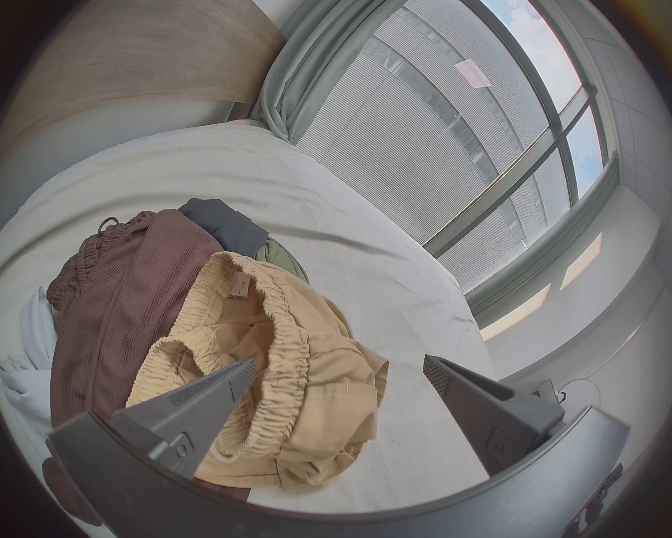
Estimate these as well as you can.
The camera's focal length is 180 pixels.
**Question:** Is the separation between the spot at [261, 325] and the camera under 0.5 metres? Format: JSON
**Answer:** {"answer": true}

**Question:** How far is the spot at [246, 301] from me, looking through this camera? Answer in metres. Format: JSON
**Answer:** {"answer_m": 0.208}

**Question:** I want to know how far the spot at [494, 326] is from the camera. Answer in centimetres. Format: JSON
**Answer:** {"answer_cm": 154.1}

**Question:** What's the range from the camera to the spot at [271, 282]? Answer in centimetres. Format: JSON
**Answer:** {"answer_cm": 15.5}

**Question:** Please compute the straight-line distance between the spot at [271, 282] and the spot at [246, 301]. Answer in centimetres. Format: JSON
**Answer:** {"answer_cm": 7.9}

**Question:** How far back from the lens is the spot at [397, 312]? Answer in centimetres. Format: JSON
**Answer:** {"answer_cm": 47.6}

